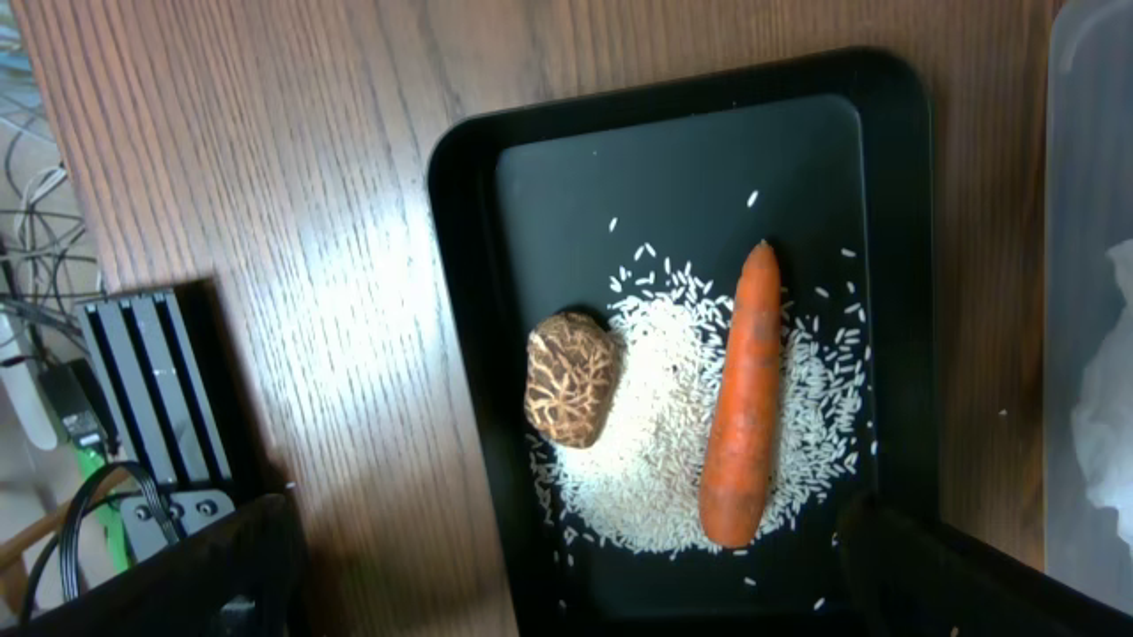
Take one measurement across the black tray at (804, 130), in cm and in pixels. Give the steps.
Physical span ≈ 18.8 cm
Edges: (475, 407), (932, 326)
Span in the image = √((932 − 475)² + (407 − 326)²) = 464 px
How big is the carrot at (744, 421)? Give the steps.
Physical span ≈ 13.3 cm
Edges: (724, 546), (773, 251)
Span in the image = √((773 − 724)² + (546 − 251)²) = 299 px
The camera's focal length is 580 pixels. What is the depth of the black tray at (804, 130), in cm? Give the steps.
Distance from the camera = focal length × physical span ÷ span in the image = 580 × 18.8 ÷ 464 = 23.5 cm
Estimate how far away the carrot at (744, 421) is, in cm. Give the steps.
Distance from the camera = focal length × physical span ÷ span in the image = 580 × 13.3 ÷ 299 = 25.8 cm
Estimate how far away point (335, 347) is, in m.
0.297
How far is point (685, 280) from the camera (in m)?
0.258
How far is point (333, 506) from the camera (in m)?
0.322
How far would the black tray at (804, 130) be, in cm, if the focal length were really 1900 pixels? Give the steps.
Distance from the camera = focal length × physical span ÷ span in the image = 1900 × 18.8 ÷ 464 = 77.0 cm
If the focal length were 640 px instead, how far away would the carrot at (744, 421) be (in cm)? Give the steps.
Distance from the camera = focal length × physical span ÷ span in the image = 640 × 13.3 ÷ 299 = 28.5 cm
